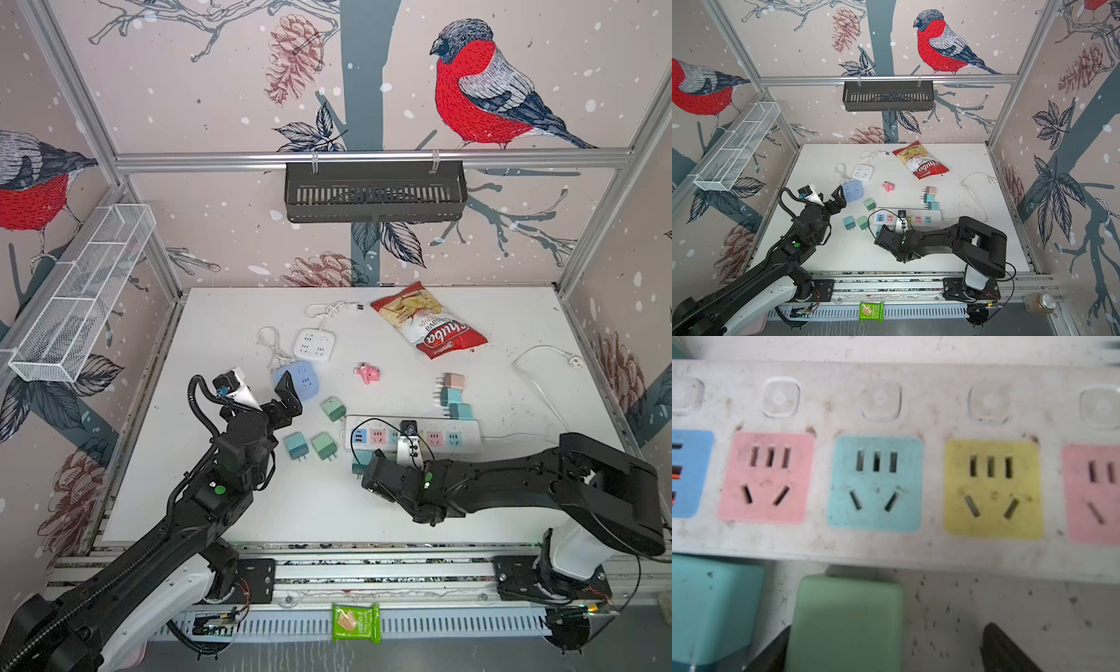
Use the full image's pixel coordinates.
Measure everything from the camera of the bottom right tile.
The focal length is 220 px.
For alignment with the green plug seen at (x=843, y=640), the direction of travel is left.
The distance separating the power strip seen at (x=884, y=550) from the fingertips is 4 centimetres.
